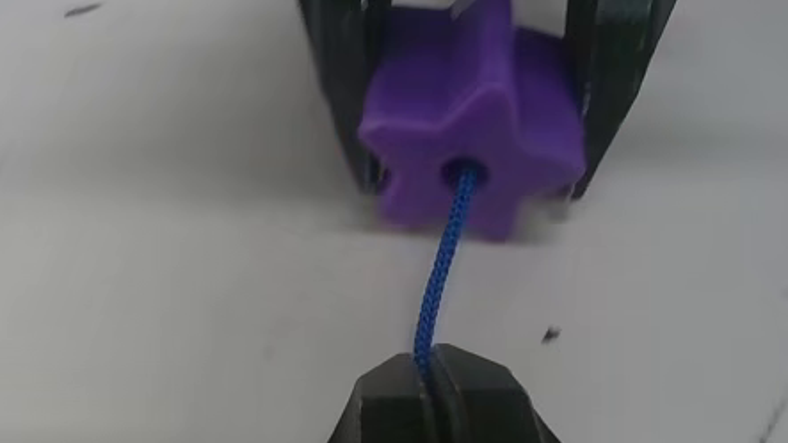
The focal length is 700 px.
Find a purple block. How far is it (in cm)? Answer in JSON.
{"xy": [466, 86], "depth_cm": 9.5}
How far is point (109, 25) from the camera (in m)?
0.151
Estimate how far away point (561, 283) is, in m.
0.111
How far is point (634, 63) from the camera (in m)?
0.101
